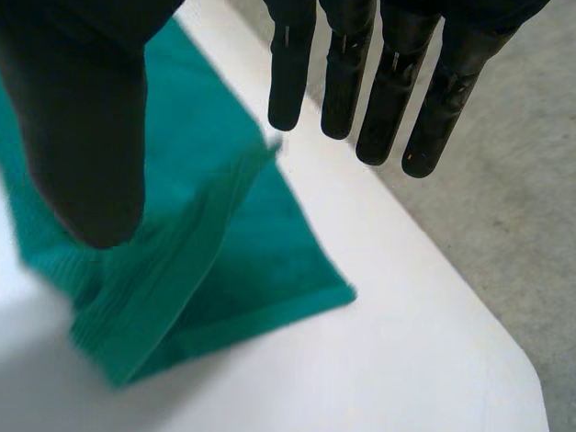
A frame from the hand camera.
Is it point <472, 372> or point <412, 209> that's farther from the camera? point <412, 209>
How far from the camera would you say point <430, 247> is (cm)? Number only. 65.1
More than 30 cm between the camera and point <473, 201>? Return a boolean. True
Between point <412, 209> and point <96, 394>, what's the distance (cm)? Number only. 61.7
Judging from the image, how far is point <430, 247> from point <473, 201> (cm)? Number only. 10.9
